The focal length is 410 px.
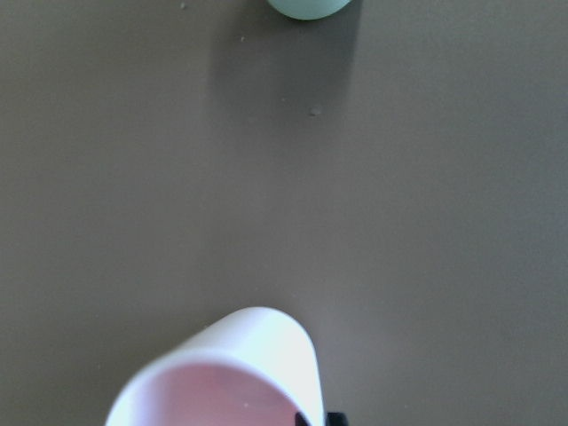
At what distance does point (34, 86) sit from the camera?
255 millimetres

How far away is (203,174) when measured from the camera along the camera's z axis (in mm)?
228

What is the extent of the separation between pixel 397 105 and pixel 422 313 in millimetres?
104

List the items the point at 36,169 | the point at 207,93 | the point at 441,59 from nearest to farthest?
the point at 441,59, the point at 207,93, the point at 36,169

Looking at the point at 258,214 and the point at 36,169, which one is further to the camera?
the point at 36,169

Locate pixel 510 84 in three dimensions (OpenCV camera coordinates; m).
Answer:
(0.108, -0.061, 0.195)

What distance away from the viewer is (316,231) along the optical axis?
0.699ft

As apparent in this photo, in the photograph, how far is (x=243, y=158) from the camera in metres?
0.223

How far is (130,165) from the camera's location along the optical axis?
0.238 metres

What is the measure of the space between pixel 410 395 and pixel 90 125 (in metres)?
0.231

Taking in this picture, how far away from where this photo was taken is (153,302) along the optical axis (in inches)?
9.14

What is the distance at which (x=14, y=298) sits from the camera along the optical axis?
0.830ft

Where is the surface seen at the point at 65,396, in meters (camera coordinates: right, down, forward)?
(-0.130, 0.110, 0.243)

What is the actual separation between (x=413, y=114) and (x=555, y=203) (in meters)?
0.077

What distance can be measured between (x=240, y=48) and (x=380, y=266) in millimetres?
140

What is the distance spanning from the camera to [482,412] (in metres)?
0.193

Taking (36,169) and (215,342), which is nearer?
(215,342)

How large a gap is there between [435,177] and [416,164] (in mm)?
11

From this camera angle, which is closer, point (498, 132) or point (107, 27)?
point (498, 132)

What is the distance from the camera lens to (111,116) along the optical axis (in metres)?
0.242

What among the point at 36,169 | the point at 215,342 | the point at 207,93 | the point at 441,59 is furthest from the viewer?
the point at 36,169

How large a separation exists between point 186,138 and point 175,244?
0.060 meters

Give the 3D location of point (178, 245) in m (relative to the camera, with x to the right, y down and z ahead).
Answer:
(-0.060, 0.019, 0.230)
